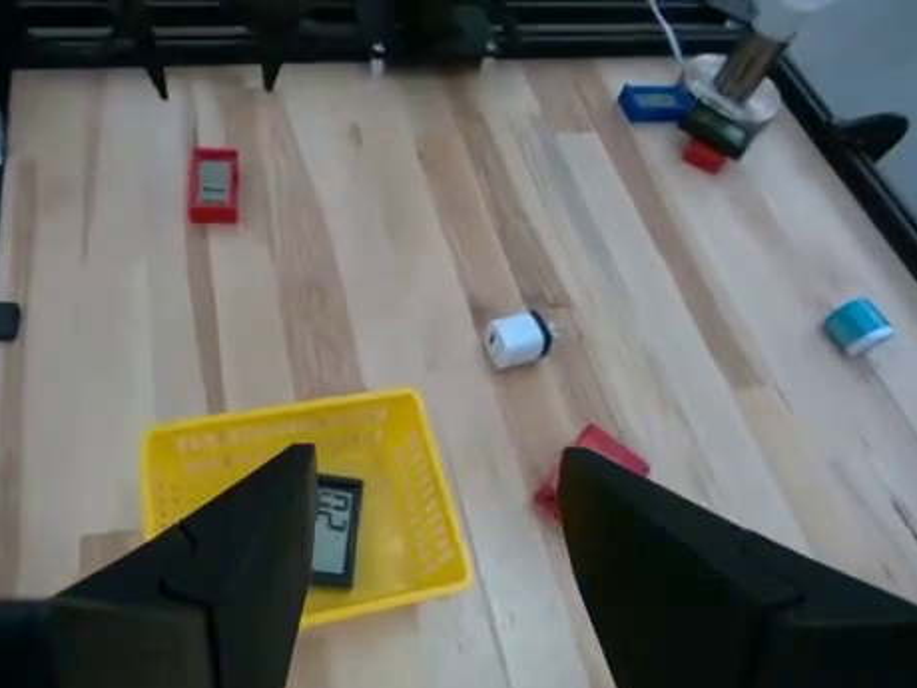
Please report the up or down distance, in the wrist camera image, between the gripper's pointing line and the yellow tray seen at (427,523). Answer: down 15.0 centimeters
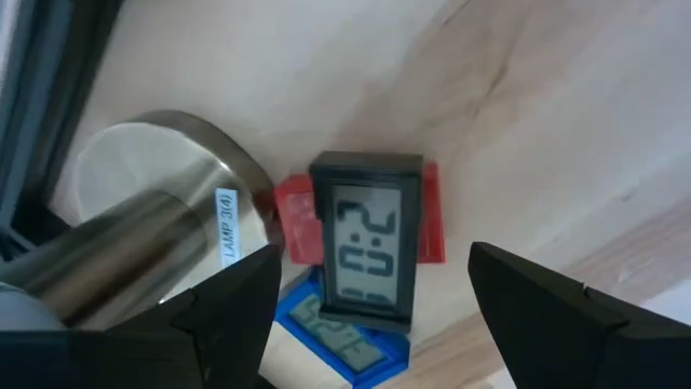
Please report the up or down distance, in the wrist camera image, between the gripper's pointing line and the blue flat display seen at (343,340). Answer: down 6.5 centimeters
